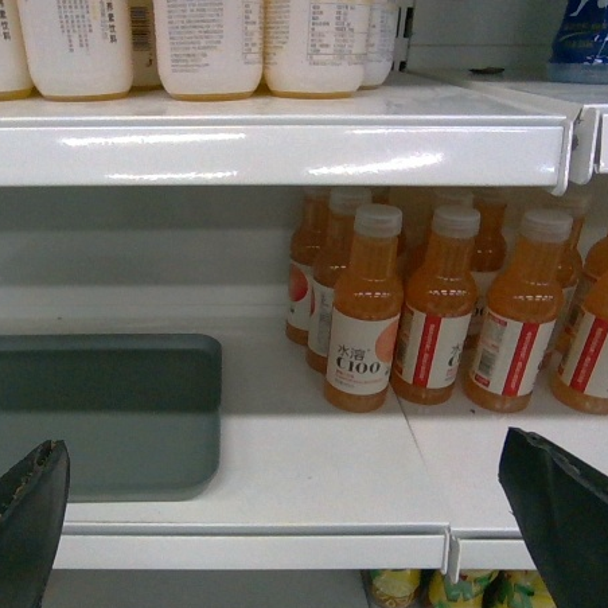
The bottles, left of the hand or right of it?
Right, as far as I can tell.
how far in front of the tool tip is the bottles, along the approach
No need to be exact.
360 mm forward.
